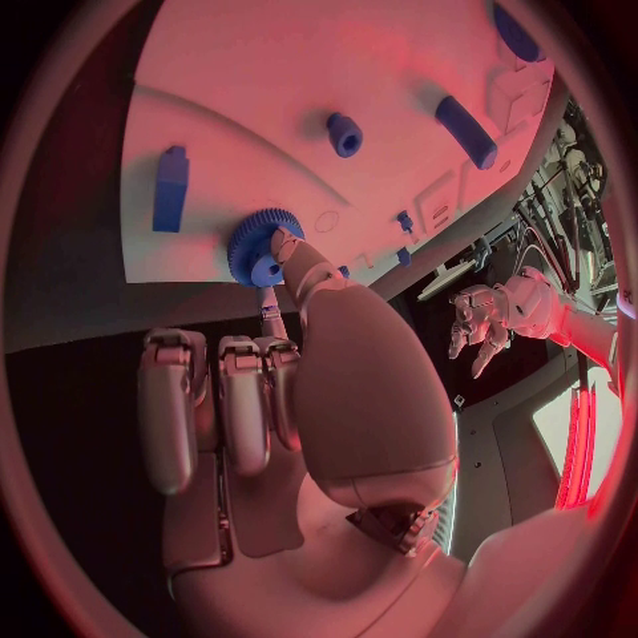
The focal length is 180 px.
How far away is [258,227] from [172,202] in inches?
2.34

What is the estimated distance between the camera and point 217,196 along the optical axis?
8.2 cm

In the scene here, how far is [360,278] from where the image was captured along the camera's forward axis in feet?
1.020

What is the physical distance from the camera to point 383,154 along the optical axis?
9.2cm

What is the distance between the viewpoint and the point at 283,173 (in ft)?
0.295

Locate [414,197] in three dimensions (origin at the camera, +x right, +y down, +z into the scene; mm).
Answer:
(105, -103, 155)

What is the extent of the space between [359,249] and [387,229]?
0.040 m

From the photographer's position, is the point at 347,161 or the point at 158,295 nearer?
the point at 347,161

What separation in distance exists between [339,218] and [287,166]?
0.234ft

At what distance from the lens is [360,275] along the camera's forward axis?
29.9cm

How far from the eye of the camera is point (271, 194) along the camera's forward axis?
0.327ft

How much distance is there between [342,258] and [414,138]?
0.140 meters

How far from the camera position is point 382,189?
12.3 centimetres

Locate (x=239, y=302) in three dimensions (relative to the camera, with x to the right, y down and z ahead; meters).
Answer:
(-0.092, -0.016, 0.210)

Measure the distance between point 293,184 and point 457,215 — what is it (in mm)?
300

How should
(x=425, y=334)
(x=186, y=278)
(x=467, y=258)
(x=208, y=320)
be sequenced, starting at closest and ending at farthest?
(x=186, y=278) → (x=208, y=320) → (x=467, y=258) → (x=425, y=334)

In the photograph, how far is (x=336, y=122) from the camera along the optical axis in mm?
58

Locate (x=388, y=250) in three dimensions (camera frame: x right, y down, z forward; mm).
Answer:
(116, -85, 256)

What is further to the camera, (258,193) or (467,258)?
(467,258)

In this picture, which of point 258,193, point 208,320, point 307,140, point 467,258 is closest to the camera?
point 307,140

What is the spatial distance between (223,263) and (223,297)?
61 mm

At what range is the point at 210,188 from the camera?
0.076 m

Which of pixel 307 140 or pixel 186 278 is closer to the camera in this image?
pixel 307 140
